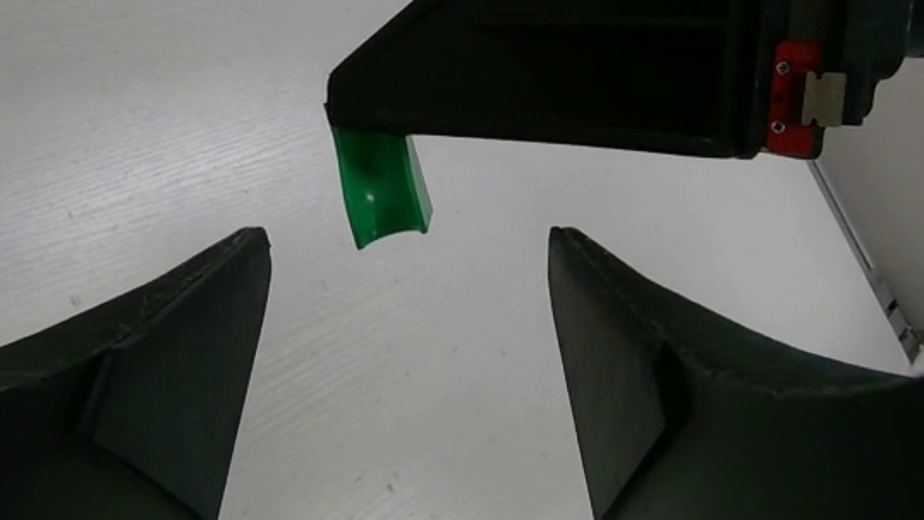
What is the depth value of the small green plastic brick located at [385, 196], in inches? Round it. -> About 6 inches.
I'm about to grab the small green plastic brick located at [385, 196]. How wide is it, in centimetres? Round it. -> About 2 centimetres.
